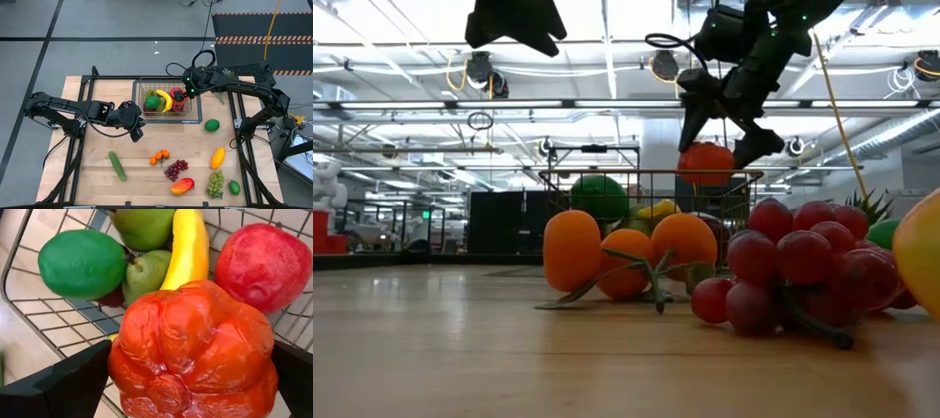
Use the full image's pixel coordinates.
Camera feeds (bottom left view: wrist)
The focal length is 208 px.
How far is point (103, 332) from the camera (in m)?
0.314
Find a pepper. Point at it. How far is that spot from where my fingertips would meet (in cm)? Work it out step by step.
Where the fingertips would meet: pixel (187, 347), depth ~ 10.9 cm
Pepper: pixel (196, 352), depth ~ 7.9 cm
Forward = object depth - fingertip depth = 7.9 - 10.9 = -3.0 cm
Right of the fingertips ~ 0.0 cm
Down from the fingertips ~ -0.3 cm
Distance = sqrt(forward**2 + right**2 + down**2) = sqrt((-3.0)**2 + 0.0**2 + (-0.3)**2) = 3.0 cm
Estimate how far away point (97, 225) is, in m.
0.331
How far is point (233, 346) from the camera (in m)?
0.077
